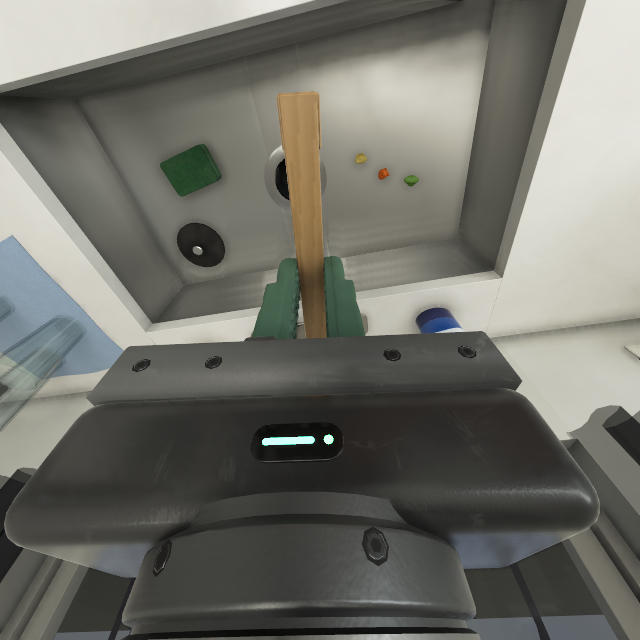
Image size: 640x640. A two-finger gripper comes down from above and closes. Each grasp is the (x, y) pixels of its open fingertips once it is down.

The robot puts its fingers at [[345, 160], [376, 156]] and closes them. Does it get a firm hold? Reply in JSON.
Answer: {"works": true}

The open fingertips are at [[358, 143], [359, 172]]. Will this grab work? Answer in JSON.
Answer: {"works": true}

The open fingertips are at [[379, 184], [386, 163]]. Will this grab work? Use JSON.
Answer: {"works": true}

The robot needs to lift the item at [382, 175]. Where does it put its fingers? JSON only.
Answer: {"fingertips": [[370, 174], [397, 173]]}

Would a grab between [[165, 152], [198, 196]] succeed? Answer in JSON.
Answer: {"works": true}

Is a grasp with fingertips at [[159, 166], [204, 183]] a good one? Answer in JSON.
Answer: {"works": false, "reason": "finger_hits_object"}

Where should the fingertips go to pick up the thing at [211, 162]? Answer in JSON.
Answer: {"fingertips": [[179, 146], [206, 191]]}

